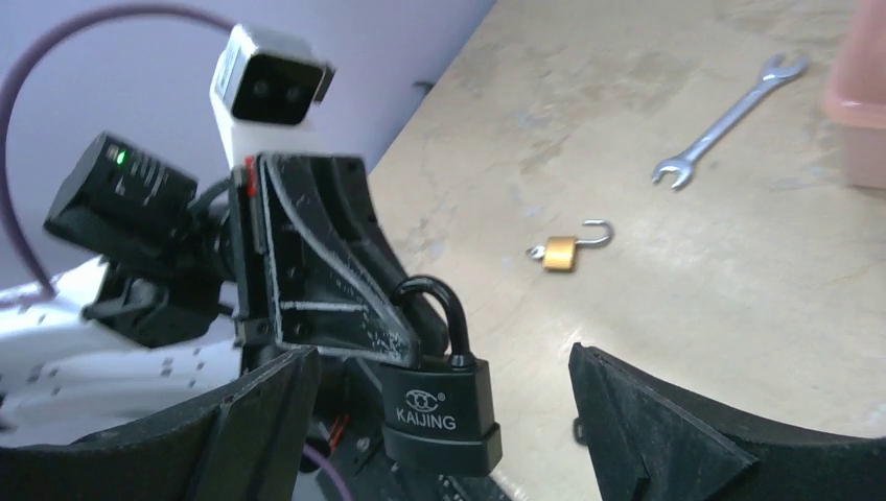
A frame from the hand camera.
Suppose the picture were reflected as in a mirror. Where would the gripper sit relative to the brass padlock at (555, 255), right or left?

right

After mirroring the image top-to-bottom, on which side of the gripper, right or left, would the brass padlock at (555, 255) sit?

right

